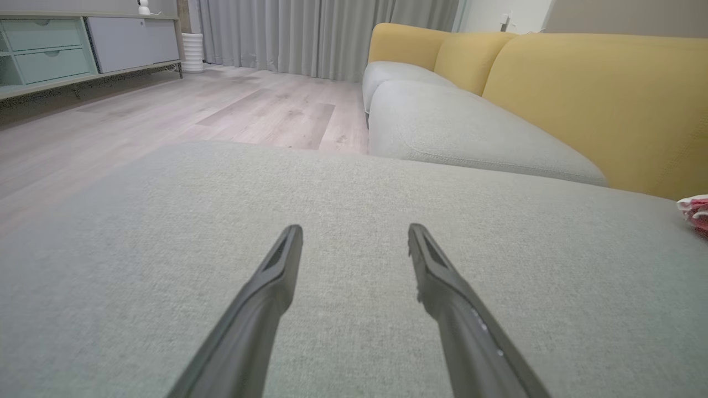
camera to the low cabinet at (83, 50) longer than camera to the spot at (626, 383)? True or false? true
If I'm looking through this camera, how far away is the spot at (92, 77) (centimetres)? 158.8 cm from the camera.
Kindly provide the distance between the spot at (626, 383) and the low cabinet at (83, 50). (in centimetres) roughly 246.9 cm
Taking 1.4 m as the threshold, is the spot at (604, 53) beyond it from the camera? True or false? false
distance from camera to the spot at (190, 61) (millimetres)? The depth is 2675 mm.
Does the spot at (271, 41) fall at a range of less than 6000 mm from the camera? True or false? true
